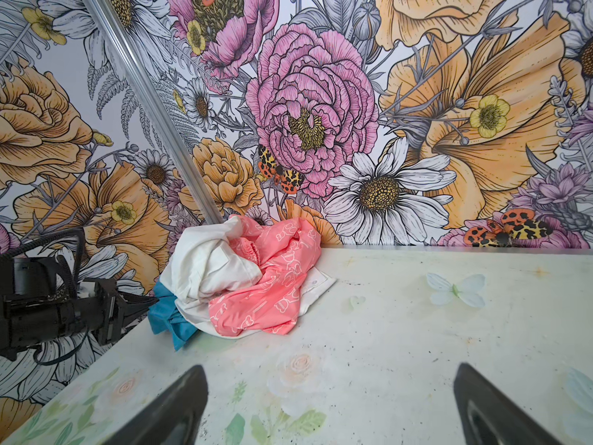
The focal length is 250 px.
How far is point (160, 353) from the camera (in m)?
0.562
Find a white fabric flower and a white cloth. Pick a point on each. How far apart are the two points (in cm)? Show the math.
White fabric flower: at (377, 214), depth: about 63.8 cm
White cloth: at (204, 271), depth: about 54.1 cm
Difference across the image: about 41.3 cm
Depth difference = 63.8 - 54.1 = 9.7 cm
Straight-line distance = sqrt(difference across the image^2 + depth difference^2) = sqrt(41.3^2 + 9.7^2) = 42.4 cm
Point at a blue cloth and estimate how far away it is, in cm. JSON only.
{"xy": [165, 317], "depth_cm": 55.0}
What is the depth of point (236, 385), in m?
0.436
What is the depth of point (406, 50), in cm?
44.1
